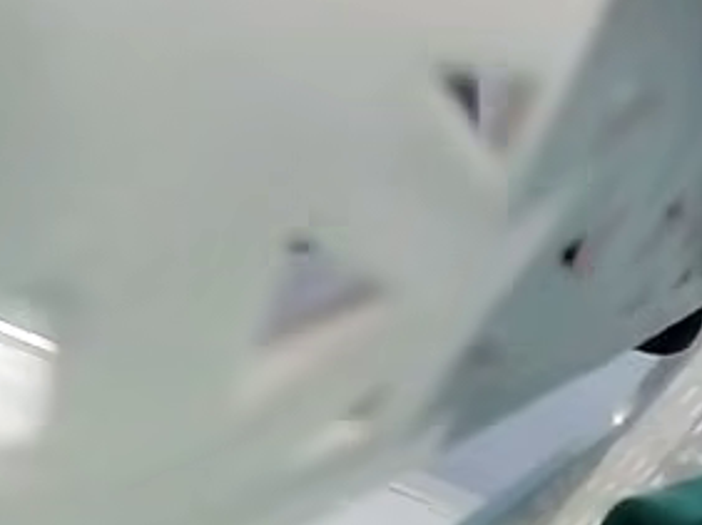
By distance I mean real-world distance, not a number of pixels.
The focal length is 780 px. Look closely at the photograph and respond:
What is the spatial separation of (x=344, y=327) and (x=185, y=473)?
0.070 ft

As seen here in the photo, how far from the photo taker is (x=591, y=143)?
0.077 meters

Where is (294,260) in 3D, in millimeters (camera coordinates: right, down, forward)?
(-4, 0, 67)

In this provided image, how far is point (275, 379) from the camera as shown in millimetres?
78

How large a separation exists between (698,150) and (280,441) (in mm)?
57

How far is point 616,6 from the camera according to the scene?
0.214ft

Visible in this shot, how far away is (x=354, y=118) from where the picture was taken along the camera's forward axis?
48 mm

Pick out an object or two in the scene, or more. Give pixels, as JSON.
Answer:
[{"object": "basket wall", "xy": [85, 210]}]

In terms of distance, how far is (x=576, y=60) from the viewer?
0.068m

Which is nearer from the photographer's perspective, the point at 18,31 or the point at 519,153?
the point at 18,31

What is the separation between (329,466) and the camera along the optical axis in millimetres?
78

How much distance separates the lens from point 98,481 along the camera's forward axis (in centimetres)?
7.3

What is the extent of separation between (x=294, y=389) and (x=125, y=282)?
40mm

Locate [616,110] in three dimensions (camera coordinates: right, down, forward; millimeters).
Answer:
(26, -15, 75)

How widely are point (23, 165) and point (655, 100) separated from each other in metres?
0.063

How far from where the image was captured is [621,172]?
3.28 inches

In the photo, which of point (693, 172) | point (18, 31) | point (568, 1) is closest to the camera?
point (18, 31)

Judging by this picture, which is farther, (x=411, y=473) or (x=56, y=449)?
(x=411, y=473)
